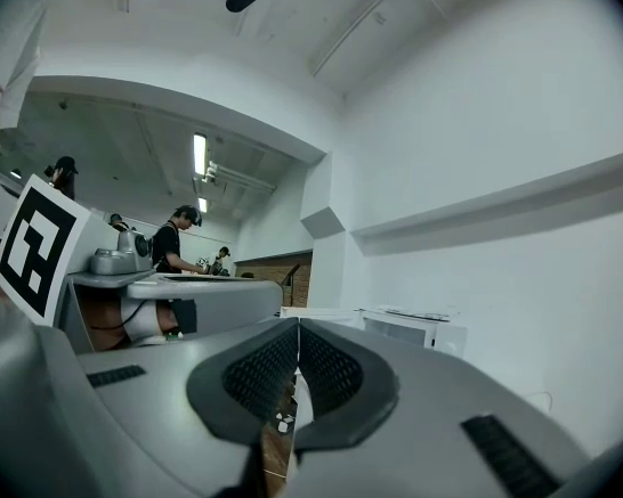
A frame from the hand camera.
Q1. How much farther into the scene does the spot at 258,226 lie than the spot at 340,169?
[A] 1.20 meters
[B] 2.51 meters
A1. B

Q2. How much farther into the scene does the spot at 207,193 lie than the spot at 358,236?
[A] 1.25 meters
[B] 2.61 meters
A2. B

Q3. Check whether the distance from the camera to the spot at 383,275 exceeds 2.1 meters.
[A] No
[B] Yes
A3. A

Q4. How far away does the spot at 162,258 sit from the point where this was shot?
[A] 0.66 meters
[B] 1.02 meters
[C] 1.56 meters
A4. B

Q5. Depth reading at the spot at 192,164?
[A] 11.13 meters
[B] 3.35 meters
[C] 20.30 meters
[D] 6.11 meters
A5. B

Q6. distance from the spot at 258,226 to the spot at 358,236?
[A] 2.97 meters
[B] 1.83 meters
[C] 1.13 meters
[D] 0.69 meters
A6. A

